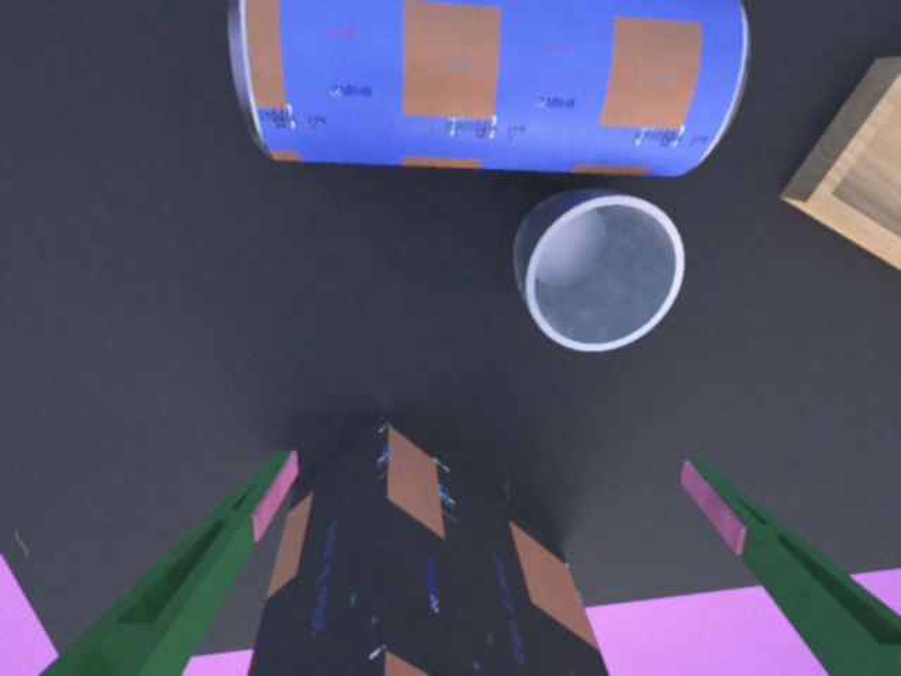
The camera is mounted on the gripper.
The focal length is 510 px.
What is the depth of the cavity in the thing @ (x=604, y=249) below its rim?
around 43 millimetres

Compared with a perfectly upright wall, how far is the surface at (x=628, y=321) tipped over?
around 1 degree

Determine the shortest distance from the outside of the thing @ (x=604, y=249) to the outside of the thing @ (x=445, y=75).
around 5 millimetres

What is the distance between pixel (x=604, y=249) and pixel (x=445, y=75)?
around 101 millimetres

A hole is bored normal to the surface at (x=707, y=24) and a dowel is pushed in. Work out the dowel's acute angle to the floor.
around 60 degrees

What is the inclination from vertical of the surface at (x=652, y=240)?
around 4 degrees

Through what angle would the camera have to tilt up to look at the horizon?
around 65 degrees

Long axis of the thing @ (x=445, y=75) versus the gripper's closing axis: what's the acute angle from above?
around 2 degrees

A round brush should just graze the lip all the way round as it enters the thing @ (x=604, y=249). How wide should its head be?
around 46 millimetres

